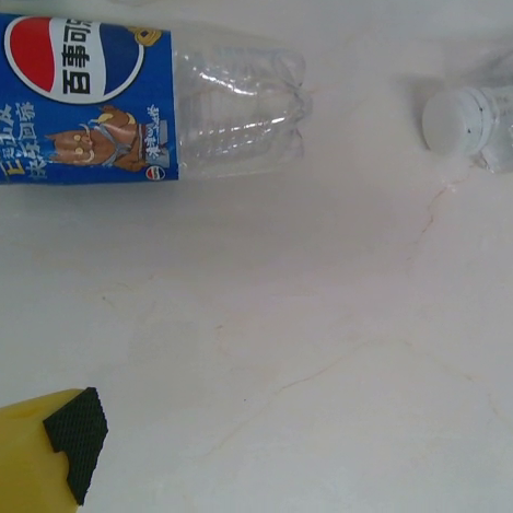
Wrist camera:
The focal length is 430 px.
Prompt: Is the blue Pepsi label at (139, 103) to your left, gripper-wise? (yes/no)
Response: yes

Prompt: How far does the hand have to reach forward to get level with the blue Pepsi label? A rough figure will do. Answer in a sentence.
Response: Along the gripper's pointing direction, the blue Pepsi label lies ahead of the fingertips by 12 cm.

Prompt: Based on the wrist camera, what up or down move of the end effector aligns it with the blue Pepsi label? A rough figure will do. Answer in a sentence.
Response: The gripper-frame vertical offset from the gripper line to the blue Pepsi label comes out to 5 cm up.

